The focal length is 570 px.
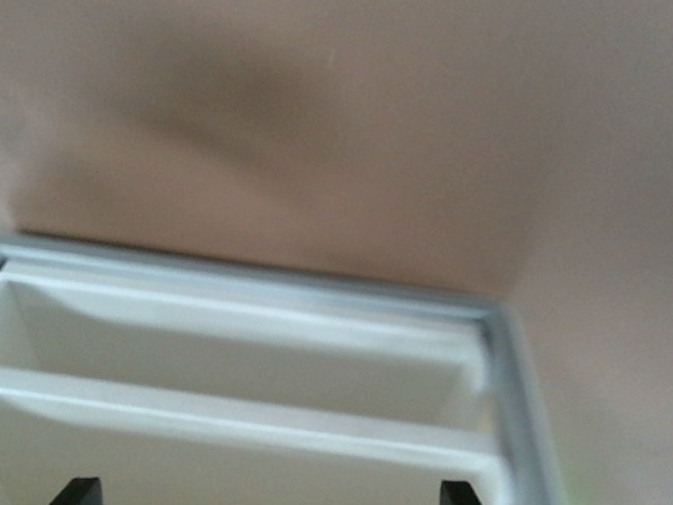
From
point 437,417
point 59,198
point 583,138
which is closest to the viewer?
point 583,138

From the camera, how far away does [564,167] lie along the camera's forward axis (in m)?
0.255

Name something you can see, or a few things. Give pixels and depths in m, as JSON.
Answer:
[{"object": "cream drawer fronts", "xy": [229, 452], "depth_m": 0.253}]

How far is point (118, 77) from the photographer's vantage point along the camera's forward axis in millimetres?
242

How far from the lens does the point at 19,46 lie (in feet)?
0.771

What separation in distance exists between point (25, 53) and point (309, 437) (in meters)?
0.200

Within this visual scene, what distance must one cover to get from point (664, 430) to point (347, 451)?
0.801ft

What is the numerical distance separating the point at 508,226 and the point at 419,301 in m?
0.059

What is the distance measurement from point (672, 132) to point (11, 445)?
0.324 meters

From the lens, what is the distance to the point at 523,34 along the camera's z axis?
221mm

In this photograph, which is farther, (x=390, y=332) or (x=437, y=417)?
(x=437, y=417)

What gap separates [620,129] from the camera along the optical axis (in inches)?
9.55

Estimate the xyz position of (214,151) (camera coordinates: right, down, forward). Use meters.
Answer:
(-0.056, -0.046, 0.261)

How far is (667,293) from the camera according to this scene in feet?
0.973

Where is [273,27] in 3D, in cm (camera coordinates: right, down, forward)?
(-2.4, -8.6, 22.5)

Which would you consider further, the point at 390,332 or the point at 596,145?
the point at 390,332

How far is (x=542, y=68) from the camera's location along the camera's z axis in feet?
0.750

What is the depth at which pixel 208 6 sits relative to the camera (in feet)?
0.726
